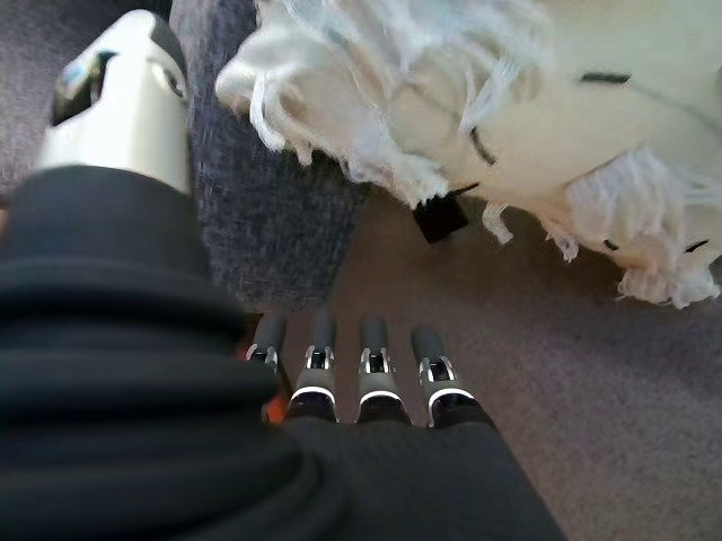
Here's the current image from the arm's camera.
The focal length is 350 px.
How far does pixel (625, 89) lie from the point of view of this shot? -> 154 millimetres.
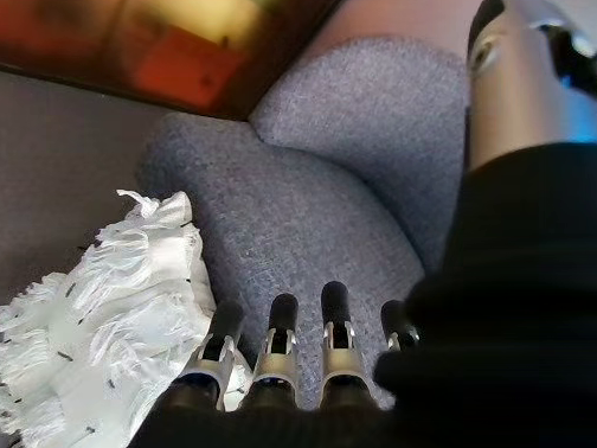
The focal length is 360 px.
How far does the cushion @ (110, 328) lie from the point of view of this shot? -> 413 millimetres.
